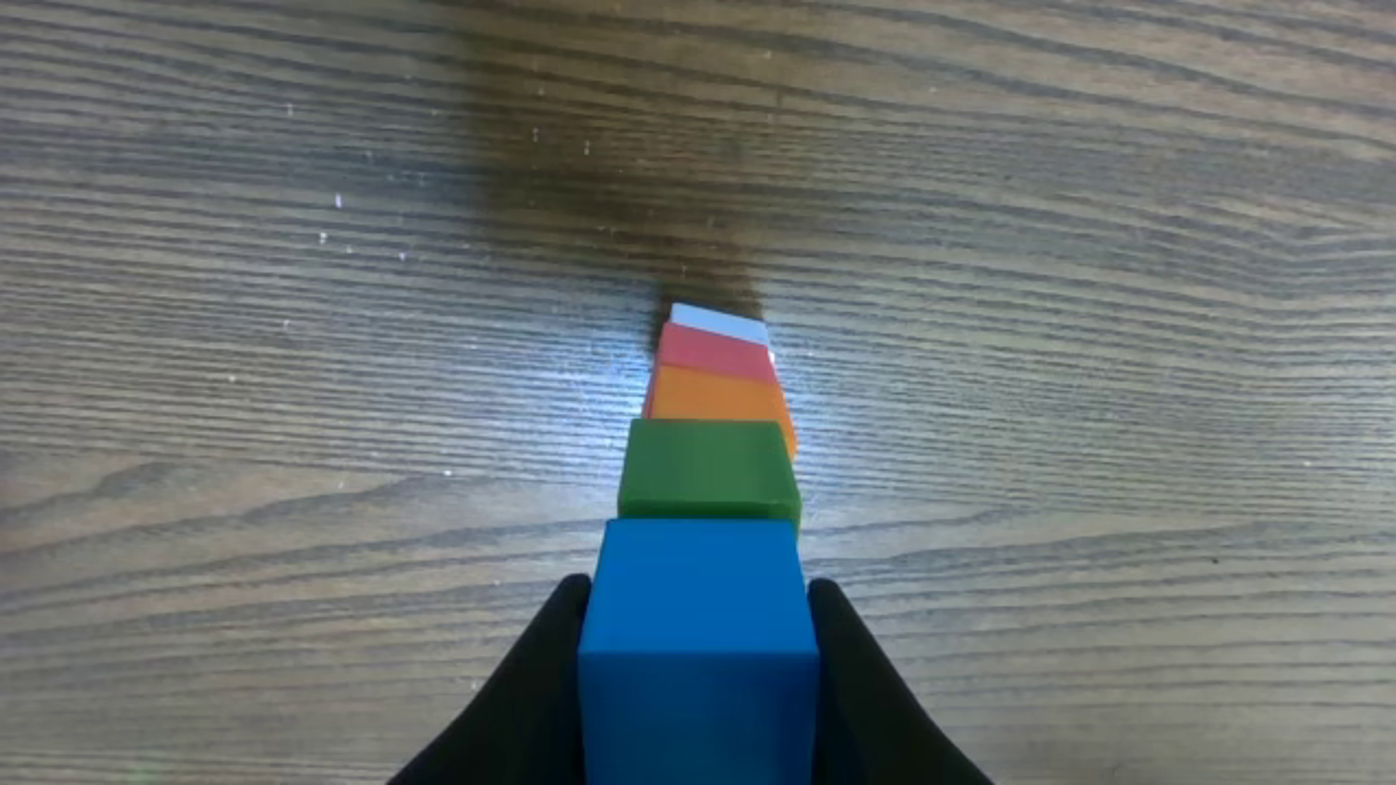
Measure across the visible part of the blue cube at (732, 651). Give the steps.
Actual size ≈ 2.6 cm
Endpoints: (579, 651), (816, 651)
Size in pixels = 816 - 579 = 237 px
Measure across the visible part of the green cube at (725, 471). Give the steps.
Actual size ≈ 2.5 cm
Endpoints: (624, 464), (791, 476)
Size in pixels = √((791 - 624)² + (476 - 464)²) = 167 px
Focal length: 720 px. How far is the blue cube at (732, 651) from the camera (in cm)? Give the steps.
Depth = focal length × actual size / size in pixels = 720 × 2.6 / 237 = 7.9 cm
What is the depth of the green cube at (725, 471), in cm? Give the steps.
Depth = focal length × actual size / size in pixels = 720 × 2.5 / 167 = 10.8 cm
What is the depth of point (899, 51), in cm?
17.2
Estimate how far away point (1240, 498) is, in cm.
22.0
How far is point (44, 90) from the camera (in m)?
0.17
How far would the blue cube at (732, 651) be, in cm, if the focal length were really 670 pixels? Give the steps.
Depth = focal length × actual size / size in pixels = 670 × 2.6 / 237 = 7.4 cm
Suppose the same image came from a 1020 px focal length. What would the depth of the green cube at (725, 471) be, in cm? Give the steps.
Depth = focal length × actual size / size in pixels = 1020 × 2.5 / 167 = 15.3 cm
